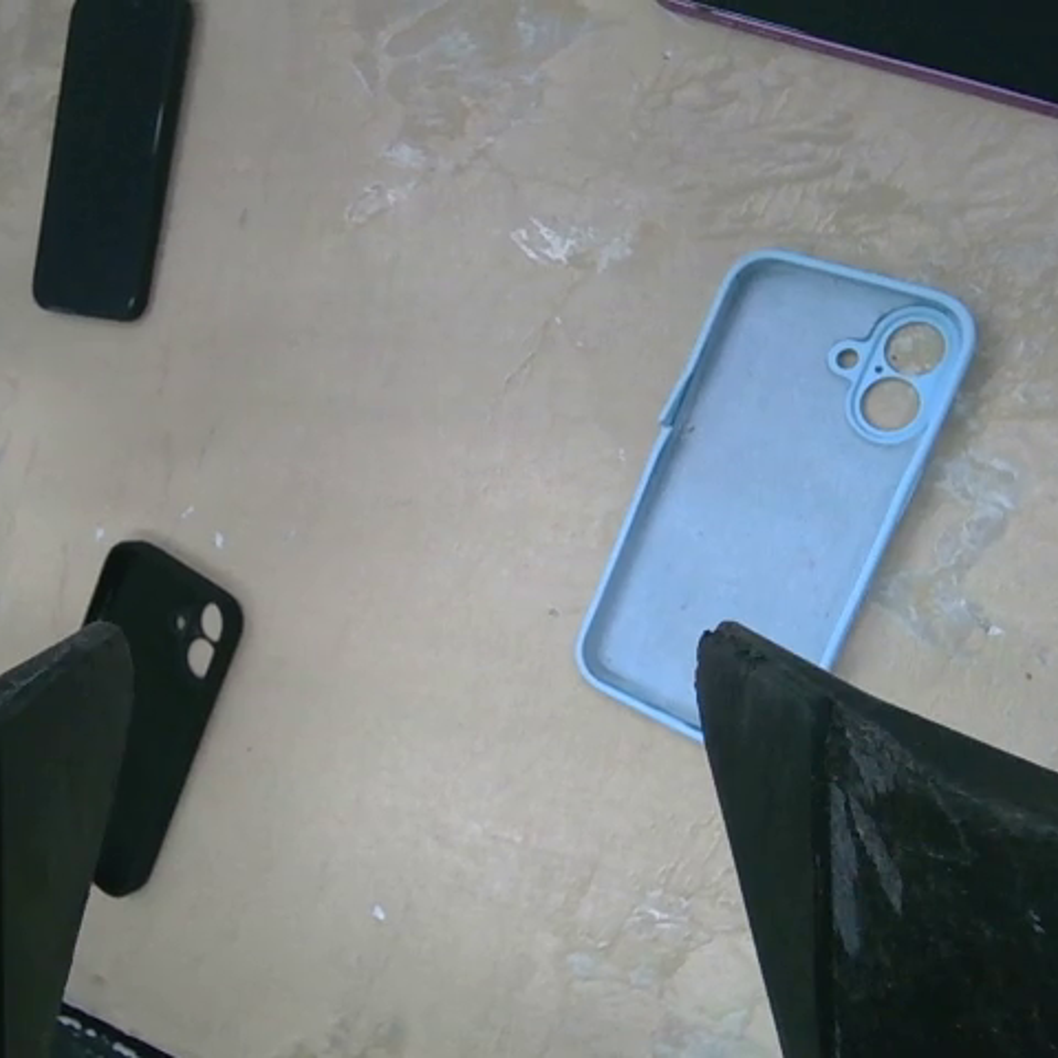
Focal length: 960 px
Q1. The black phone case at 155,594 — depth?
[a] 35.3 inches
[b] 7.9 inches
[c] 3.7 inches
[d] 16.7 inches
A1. d

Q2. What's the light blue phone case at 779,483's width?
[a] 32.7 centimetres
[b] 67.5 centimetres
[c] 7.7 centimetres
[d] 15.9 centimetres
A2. c

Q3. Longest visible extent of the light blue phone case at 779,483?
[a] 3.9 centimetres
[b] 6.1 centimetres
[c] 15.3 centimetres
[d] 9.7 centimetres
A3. c

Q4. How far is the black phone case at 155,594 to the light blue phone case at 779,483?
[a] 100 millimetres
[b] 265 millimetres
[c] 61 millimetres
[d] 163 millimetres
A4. b

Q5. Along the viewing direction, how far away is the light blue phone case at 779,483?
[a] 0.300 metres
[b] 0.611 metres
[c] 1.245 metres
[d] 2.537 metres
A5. a

